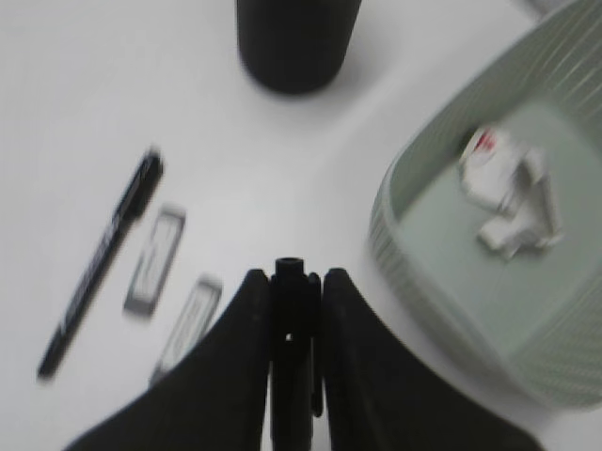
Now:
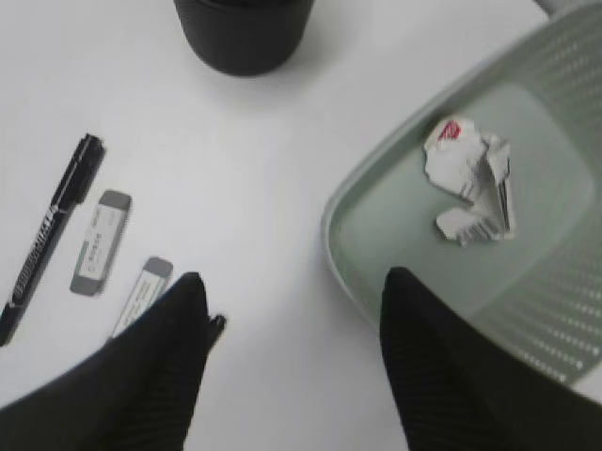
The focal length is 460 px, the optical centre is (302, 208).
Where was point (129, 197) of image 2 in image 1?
[184, 212]
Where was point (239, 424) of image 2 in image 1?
out of view
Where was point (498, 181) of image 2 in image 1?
[538, 177]
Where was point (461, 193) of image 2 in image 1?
[501, 203]
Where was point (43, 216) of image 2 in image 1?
[103, 232]
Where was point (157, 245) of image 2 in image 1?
[209, 260]
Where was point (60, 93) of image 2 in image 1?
[130, 127]
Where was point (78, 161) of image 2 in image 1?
[142, 179]
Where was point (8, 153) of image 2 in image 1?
[78, 177]
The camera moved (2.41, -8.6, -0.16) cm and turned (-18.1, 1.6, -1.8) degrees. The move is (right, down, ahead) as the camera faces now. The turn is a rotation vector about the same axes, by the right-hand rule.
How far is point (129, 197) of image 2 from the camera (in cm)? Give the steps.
In image 1: (184, 212)
Lens distortion: small
With the camera's turn undone = (184, 212) rotated by (18.1, -1.6, 1.8) degrees = (166, 57)
Shift in y = 57 - 197 = -140 px
Pixels from centre = 57 - 208 = -151 px
Depth = (focal length * move down - pixels from centre * move ahead) / shift = (460 * (-8.6) - (-151) * (-0.16)) / (-140) = (-3956 - 24.16) / (-140) = -3980.16 / (-140) = 28.4 cm
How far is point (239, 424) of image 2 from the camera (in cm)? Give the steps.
In image 1: out of view, so can't triangulate
Estimated depth ≈ 29.9 cm
